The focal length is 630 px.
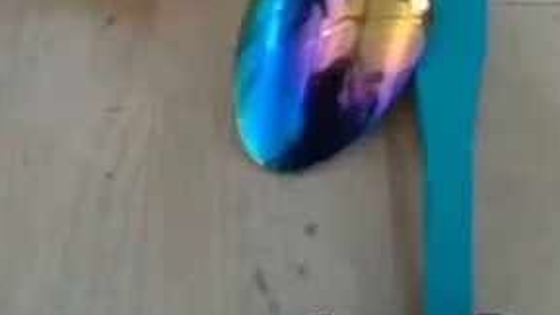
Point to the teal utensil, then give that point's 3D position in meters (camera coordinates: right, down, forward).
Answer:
[450, 201], at (0.033, 0.008, 0.118)

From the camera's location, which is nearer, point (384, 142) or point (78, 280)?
point (78, 280)

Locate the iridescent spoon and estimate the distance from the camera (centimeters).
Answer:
[319,47], 12.1 centimeters

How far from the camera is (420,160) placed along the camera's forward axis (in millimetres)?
120

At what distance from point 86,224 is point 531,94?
3.40 inches

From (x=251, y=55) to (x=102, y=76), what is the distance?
29 millimetres

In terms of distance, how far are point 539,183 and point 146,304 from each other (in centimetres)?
7.5

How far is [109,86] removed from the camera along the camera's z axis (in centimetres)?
12.7

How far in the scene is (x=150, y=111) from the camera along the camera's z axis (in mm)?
125

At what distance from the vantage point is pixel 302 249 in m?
0.114

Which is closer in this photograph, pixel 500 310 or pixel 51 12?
pixel 500 310

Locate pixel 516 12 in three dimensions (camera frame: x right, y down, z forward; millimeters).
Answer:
(49, -30, 130)

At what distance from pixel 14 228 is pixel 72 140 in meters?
0.020

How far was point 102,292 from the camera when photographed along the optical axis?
0.102 m

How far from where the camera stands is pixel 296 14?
4.79 inches

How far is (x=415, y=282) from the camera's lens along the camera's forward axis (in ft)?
0.366

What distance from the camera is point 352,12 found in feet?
0.400

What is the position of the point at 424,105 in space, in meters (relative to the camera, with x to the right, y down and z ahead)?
(0.027, -0.010, 0.118)
